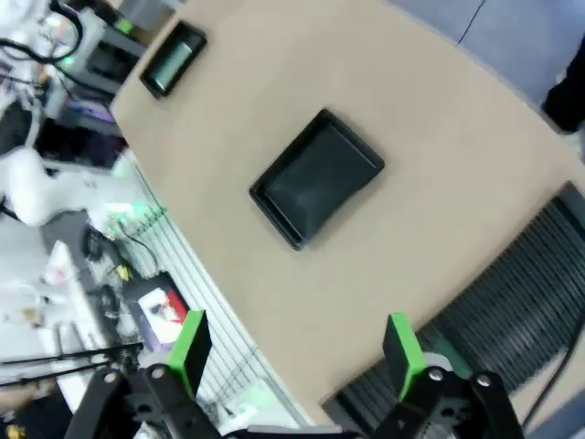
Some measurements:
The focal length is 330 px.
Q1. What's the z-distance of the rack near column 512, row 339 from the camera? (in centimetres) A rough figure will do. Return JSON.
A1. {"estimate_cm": 36}

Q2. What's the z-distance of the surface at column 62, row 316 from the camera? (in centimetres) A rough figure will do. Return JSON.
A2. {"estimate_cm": 99}

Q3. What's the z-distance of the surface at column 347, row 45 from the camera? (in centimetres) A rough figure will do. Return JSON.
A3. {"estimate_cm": 50}

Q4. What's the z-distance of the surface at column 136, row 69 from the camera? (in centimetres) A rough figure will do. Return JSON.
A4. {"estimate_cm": 78}

